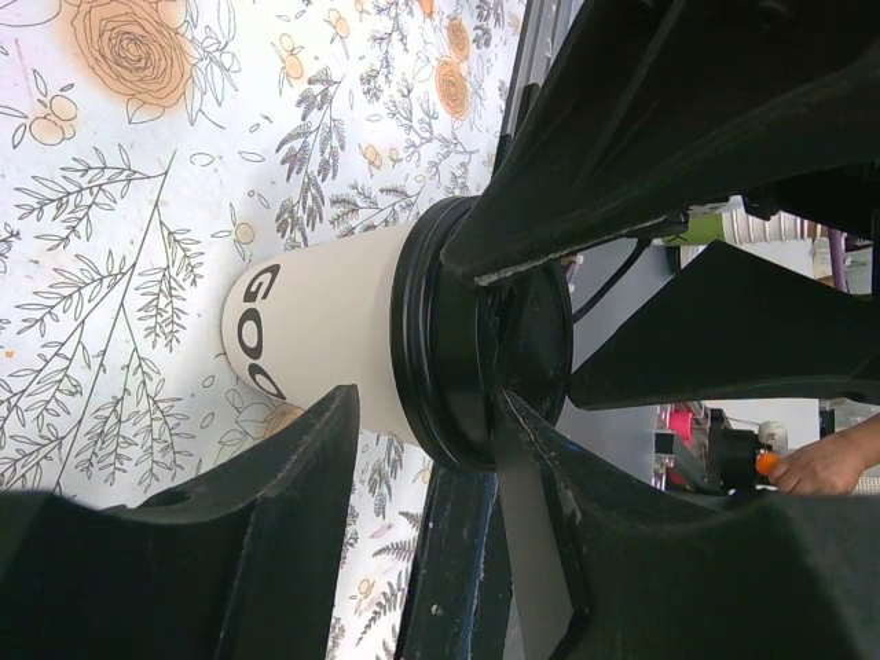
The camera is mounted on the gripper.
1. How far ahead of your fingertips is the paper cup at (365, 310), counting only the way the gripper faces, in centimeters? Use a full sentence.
Along the gripper's pointing direction, the paper cup at (365, 310) lies ahead of the fingertips by 2.4 centimeters.
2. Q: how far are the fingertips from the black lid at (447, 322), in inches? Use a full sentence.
The black lid at (447, 322) is located 0.9 inches from the end effector's fingertips.
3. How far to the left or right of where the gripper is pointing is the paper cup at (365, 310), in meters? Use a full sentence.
Relative to the jaws, the side-to-side position of the paper cup at (365, 310) is 0.017 meters to the left.
